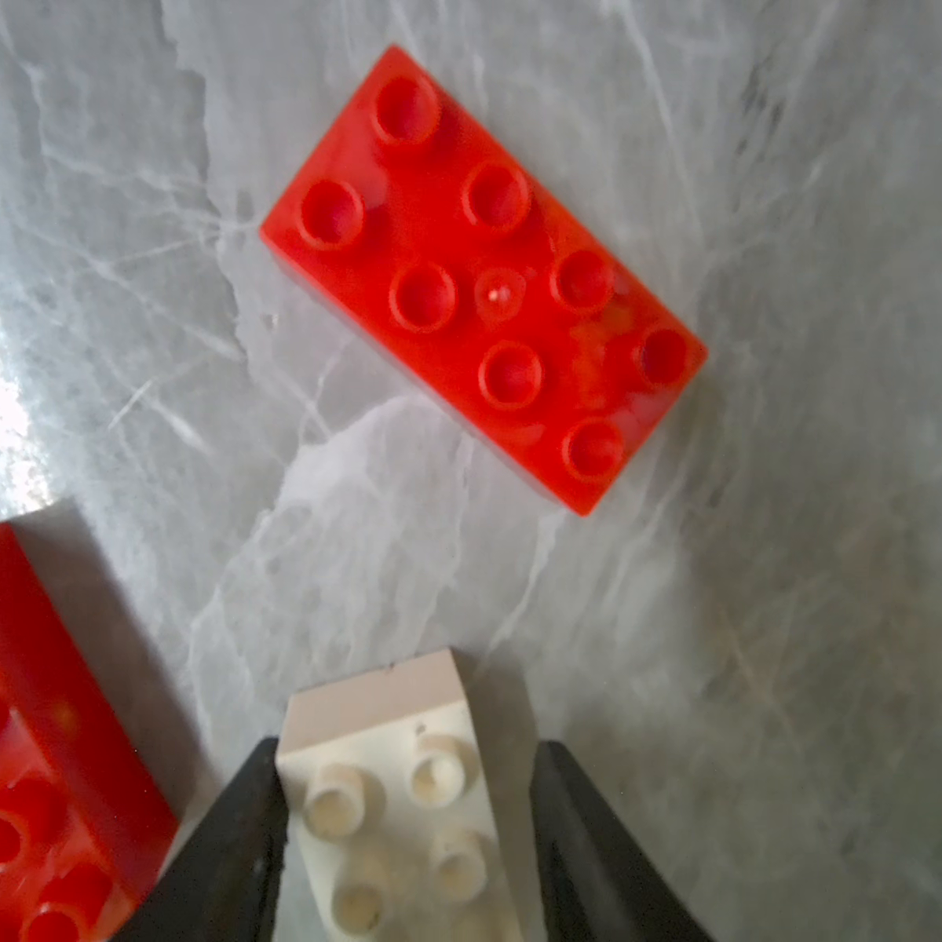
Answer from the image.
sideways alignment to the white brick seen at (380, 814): 0.5 centimetres left
